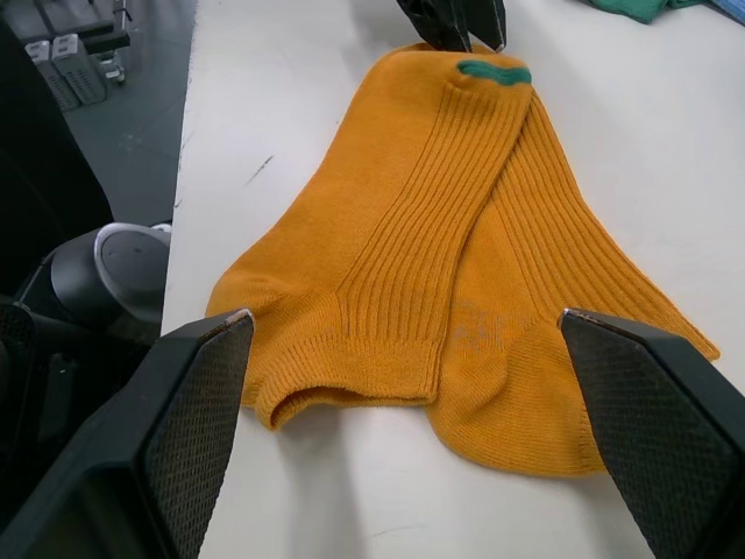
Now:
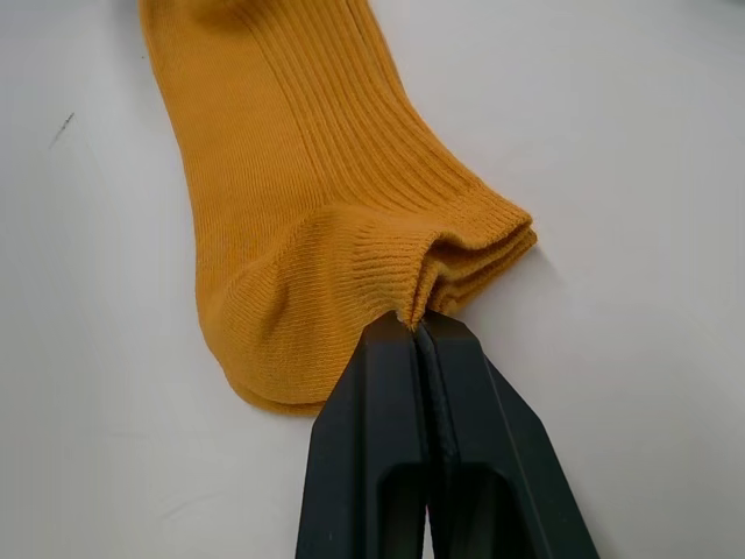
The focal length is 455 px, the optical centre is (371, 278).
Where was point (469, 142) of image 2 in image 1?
[650, 257]
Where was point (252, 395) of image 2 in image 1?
[461, 438]
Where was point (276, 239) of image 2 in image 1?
[491, 305]
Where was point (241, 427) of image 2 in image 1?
[448, 466]
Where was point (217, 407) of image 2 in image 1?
[424, 442]
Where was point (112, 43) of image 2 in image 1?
[311, 103]
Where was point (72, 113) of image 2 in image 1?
[274, 154]
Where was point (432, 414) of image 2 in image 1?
on the gripper
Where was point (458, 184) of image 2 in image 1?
[654, 291]
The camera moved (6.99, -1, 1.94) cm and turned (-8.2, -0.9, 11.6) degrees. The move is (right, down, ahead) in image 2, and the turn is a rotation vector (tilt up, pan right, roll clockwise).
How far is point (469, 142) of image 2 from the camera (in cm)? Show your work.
Match in image 1: (650, 257)
Lens distortion: small
With the camera's turn undone = (650, 257) rotated by (8.2, 0.9, -11.6) degrees = (650, 132)
Disparity in x = 650 - 469 = 181 px
Pixels from centre = 650 - 371 = 279 px
Depth = (focal length * move right - pixels from centre * move ahead) / disparity = (455 * 6.99 - 279 * 1.94) / 181 = (3180.45 - 541.26) / 181 = 2639.19 / 181 = 14.6 cm
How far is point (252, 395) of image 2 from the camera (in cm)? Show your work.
Match in image 1: (461, 438)
Lens distortion: small
With the camera's turn undone = (461, 438) rotated by (8.2, 0.9, -11.6) degrees = (488, 348)
Disparity in x = 488 - 252 = 236 px
Pixels from centre = 488 - 371 = 117 px
Depth = (focal length * move right - pixels from centre * move ahead) / disparity = (455 * 6.99 - 117 * 1.94) / 236 = (3180.45 - 226.98) / 236 = 2953.47 / 236 = 12.5 cm
